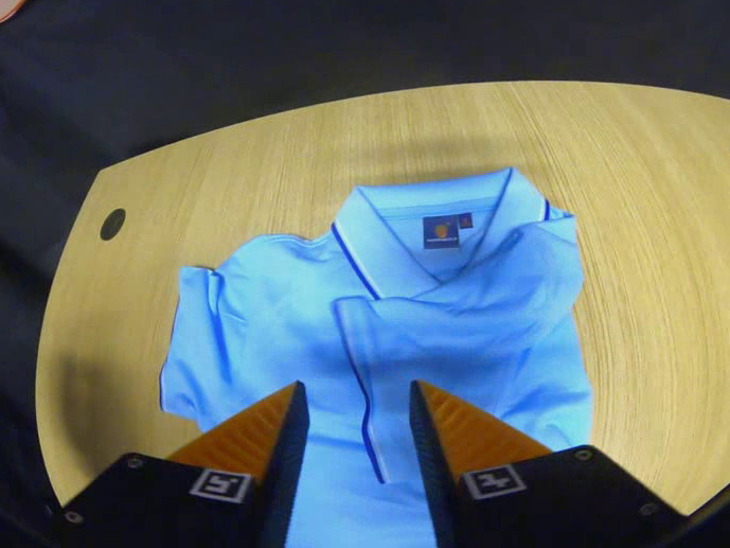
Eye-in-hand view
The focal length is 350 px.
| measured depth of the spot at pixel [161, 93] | 29.4 cm |
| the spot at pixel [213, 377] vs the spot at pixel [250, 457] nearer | The spot at pixel [250, 457] |
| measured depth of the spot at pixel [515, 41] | 25.2 cm |
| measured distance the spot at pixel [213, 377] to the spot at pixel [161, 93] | 36.0 cm |
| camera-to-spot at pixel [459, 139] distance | 30.3 cm |
